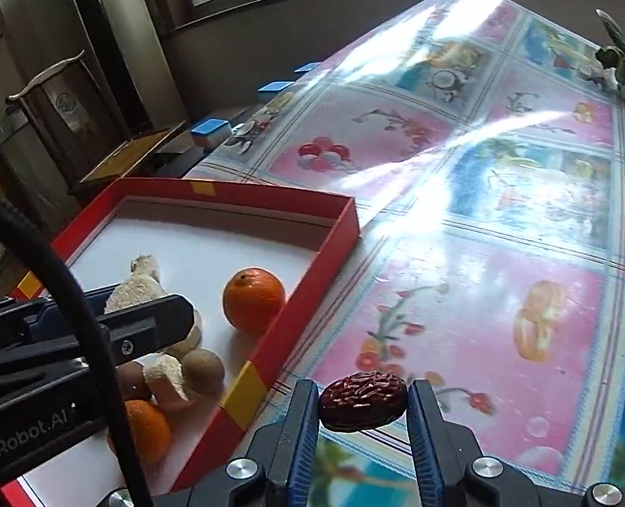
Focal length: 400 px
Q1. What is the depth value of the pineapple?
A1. Pineapple not found.

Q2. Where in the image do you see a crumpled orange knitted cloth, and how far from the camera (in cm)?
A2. Not in the image.

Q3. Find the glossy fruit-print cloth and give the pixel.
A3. (514, 236)

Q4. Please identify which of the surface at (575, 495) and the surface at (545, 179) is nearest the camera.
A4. The surface at (575, 495).

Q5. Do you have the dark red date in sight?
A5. Yes.

